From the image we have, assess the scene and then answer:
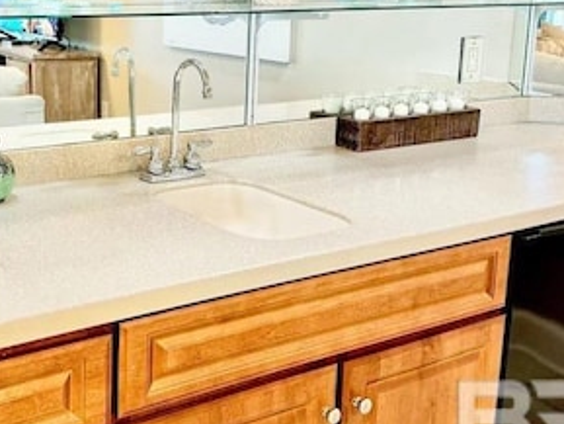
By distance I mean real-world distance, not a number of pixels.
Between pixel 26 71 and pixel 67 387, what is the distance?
100 cm

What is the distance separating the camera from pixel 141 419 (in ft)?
4.50

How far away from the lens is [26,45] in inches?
78.5

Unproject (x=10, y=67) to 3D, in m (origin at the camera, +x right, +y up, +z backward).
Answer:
(-0.66, 0.35, -1.98)

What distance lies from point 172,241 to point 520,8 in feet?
6.17

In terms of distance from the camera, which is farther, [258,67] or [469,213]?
[258,67]

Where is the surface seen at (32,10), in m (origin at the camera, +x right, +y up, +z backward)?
(-0.53, 0.42, -1.71)

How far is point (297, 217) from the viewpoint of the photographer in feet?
6.28

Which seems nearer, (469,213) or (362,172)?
(469,213)

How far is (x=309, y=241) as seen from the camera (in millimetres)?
1581

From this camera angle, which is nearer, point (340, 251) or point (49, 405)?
point (49, 405)

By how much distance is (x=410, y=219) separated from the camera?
5.80ft

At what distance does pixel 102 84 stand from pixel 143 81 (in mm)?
119

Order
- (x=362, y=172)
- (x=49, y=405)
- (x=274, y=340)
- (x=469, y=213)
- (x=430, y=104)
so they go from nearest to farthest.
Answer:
1. (x=49, y=405)
2. (x=274, y=340)
3. (x=469, y=213)
4. (x=362, y=172)
5. (x=430, y=104)

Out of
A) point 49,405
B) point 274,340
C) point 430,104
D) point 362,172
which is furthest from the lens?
point 430,104

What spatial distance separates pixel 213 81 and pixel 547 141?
1.04 metres

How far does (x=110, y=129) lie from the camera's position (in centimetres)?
209

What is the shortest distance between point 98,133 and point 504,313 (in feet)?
3.36

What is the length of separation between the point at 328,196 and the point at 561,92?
1.41 meters

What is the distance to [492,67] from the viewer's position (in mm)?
2987

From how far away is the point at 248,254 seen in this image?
1484 millimetres

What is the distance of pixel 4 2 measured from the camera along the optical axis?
177 centimetres

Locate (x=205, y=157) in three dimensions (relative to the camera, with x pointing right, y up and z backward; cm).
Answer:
(-20, 14, -219)
